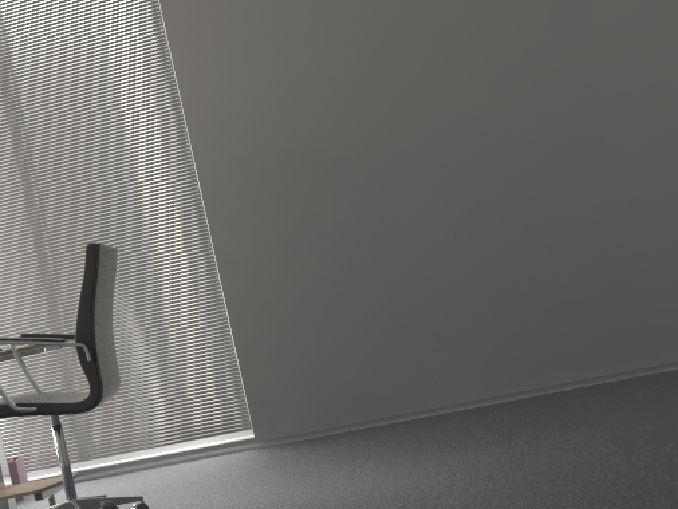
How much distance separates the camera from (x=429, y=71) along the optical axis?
5.71 metres

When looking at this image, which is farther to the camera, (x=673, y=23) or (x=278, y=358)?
(x=278, y=358)

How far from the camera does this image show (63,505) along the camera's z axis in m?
4.45

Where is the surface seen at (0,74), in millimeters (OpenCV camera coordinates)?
(-1791, -955, 6188)

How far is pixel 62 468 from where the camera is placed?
447cm

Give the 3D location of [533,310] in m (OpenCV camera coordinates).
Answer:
(0.91, 0.26, 5.64)

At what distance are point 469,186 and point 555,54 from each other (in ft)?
2.39

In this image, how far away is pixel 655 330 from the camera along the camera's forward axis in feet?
18.2

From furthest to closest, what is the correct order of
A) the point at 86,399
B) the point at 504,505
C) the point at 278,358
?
1. the point at 278,358
2. the point at 86,399
3. the point at 504,505

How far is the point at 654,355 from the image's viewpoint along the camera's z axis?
554 cm

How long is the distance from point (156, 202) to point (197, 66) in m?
0.73

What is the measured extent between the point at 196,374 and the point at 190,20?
1787 mm

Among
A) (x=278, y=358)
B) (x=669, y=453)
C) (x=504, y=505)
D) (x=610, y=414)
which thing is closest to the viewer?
(x=504, y=505)

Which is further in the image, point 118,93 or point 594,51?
point 118,93

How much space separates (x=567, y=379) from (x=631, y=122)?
122 cm

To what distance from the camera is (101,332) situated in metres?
4.43

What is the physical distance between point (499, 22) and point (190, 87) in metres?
1.54

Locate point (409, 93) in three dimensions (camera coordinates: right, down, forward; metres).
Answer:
(0.33, -0.77, 5.73)

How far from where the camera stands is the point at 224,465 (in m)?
5.49

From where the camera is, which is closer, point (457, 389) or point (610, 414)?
point (610, 414)

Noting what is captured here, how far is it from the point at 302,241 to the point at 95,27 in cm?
157

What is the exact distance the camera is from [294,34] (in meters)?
5.83

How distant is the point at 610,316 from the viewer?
5.57 meters
